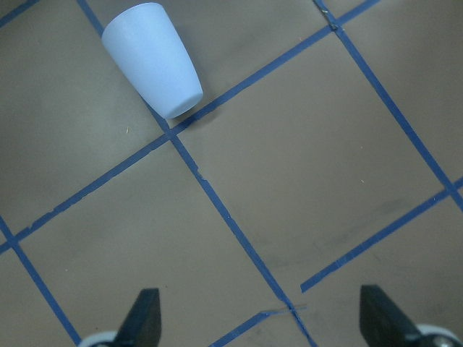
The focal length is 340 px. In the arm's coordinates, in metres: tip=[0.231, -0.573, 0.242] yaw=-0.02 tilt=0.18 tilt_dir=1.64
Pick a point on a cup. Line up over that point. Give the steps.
Cup: pixel (142, 40)
Going straight down, the gripper lands at: (248, 238)
Gap right in the picture: about -0.106 m
Gap up in the picture: about 0.213 m
Picture right, in the arm's axes = (cos(yaw), sin(yaw)) = (cos(-0.02), sin(-0.02)) = (1.000, -0.020)
Picture up, in the arm's axes = (-sin(yaw), cos(yaw)) = (0.020, 1.000)
Move = gap right * picture right + gap up * picture up = -0.106 * (1.000, -0.020) + 0.213 * (0.020, 1.000) = (-0.102, 0.215) m
Goal = tip + move = (0.231, -0.573) + (-0.102, 0.215) = (0.129, -0.358) m
Length of the move = sqrt((-0.102)^2 + 0.215^2) = 0.238 m
Lined up before the move (within 0.02 m)? 0.238 >= 0.02, so no
